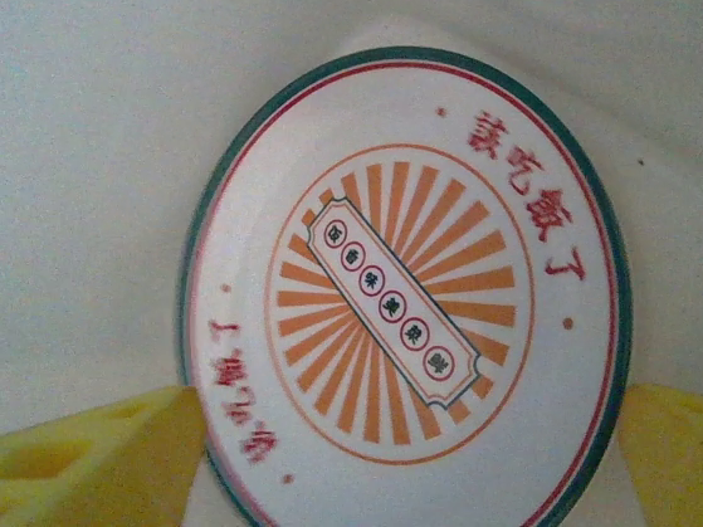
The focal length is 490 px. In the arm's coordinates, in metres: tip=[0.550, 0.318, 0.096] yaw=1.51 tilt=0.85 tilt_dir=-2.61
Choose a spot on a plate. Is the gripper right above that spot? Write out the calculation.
Plate: pixel (406, 297)
Spot straight below the gripper: (523, 386)
Offset right in the image ≈ -0.039 m
Offset up in the image ≈ 0.028 m
Image right, in the arm's axes = (cos(yaw), sin(yaw)) = (cos(1.51), sin(1.51)) = (0.061, 0.998)
Image up, in the arm's axes = (-sin(yaw), cos(yaw)) = (-0.998, 0.061)
Move = offset right * image right + offset up * image up = -0.039 * (0.061, 0.998) + 0.028 * (-0.998, 0.061) = (-0.030, -0.037) m
Target = tip + move = (0.550, 0.318) + (-0.030, -0.037) = (0.520, 0.281) m
Distance to move = sqrt((-0.030)^2 + (-0.037)^2) = 0.048 m
Lined up (within 0.02 m)? 0.048 >= 0.02, so no
